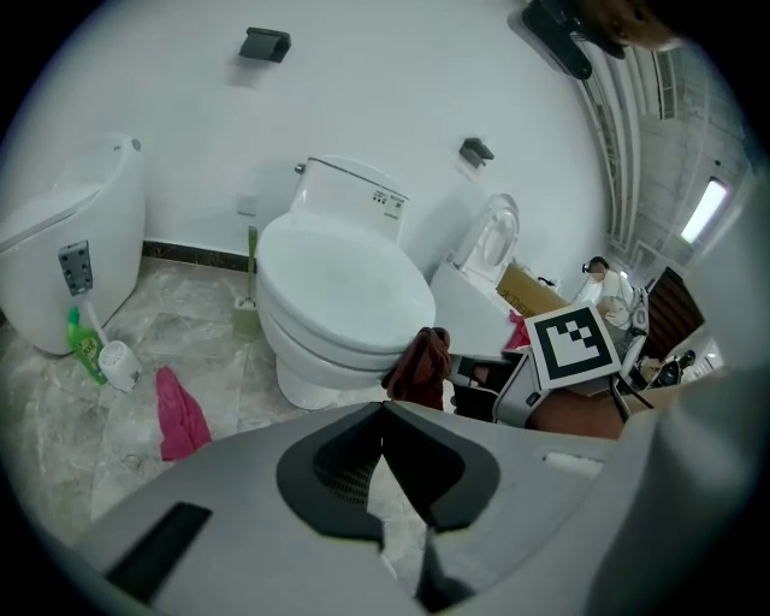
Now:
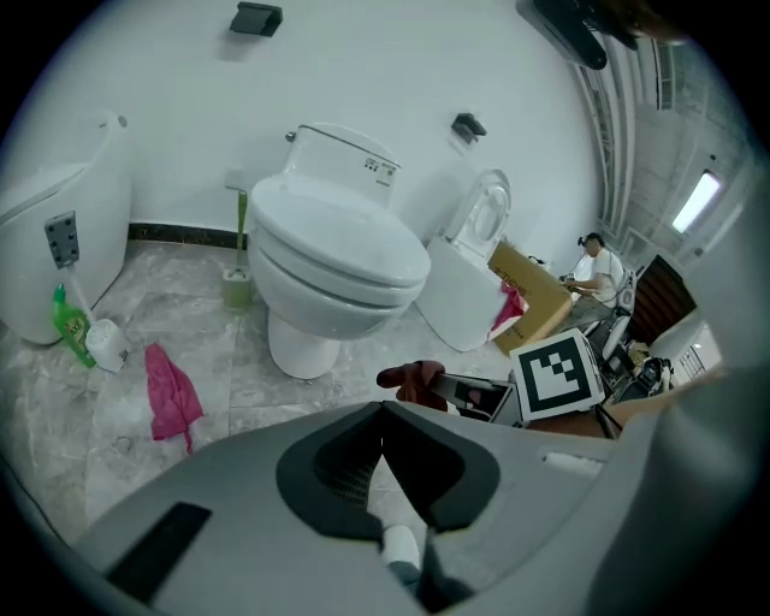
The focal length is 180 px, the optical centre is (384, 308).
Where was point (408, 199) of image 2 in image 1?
[417, 225]
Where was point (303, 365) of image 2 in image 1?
[309, 396]
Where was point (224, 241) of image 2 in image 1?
[236, 264]
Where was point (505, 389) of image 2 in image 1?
moved
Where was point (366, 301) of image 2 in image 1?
[368, 368]
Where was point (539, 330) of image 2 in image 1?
hidden
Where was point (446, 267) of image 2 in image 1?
[455, 294]
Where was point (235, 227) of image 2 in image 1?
[246, 253]
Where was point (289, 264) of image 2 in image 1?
[294, 333]
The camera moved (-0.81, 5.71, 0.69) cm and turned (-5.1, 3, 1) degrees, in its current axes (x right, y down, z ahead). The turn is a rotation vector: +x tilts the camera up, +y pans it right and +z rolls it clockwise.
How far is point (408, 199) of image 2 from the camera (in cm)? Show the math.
Match in image 1: (417, 225)
Lens distortion: too large to triangulate
Depth ≈ 96.1 cm
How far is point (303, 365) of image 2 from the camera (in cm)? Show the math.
Match in image 1: (309, 396)
Lens distortion: too large to triangulate
Depth ≈ 45.6 cm
